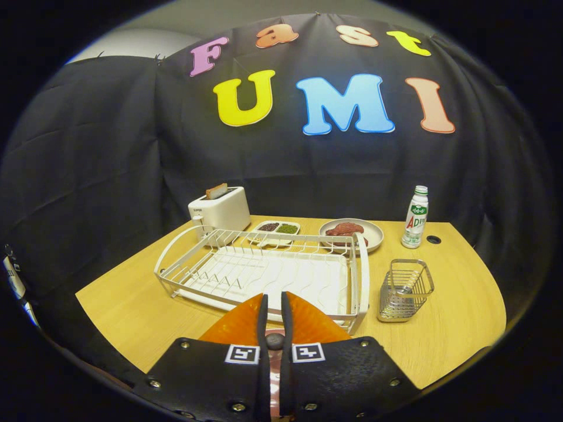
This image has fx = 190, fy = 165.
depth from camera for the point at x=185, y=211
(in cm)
approximately 101.9 cm
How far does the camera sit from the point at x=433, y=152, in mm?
approximately 545 mm
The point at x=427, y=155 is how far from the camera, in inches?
approximately 22.0 in
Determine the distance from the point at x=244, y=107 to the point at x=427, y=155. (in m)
approximately 0.794 m
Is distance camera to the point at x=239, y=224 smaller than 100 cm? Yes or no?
yes
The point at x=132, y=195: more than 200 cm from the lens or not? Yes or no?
no
